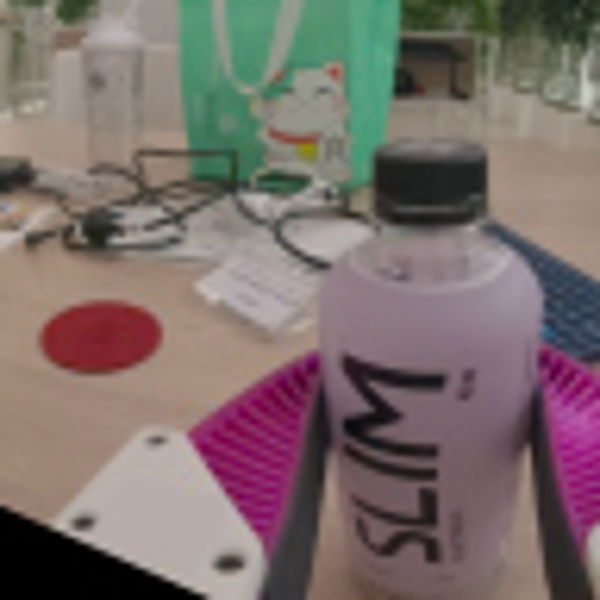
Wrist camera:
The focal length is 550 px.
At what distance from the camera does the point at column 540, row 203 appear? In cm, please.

65.3 cm.

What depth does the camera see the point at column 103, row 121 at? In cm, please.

66.4 cm.

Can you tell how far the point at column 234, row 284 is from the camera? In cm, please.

43.0 cm.

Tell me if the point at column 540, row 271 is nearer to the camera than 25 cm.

Nope.

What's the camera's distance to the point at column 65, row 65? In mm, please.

1080 mm.

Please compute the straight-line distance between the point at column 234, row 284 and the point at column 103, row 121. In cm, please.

37.8 cm.

